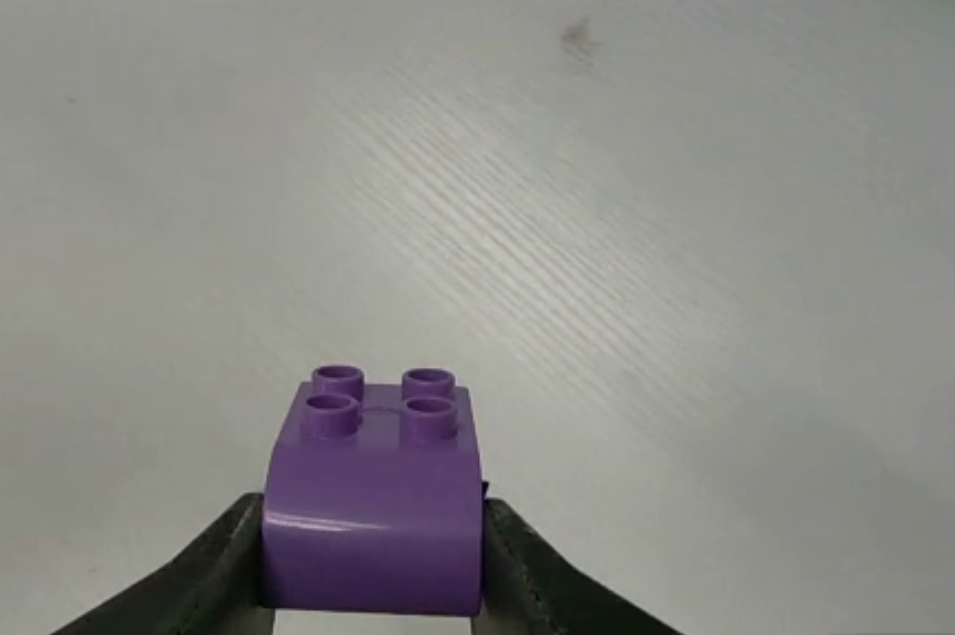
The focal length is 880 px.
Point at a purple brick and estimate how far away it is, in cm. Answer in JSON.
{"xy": [374, 467], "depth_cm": 13.2}
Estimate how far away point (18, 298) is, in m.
0.35
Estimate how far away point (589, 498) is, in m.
0.29
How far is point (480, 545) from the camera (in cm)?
12.3
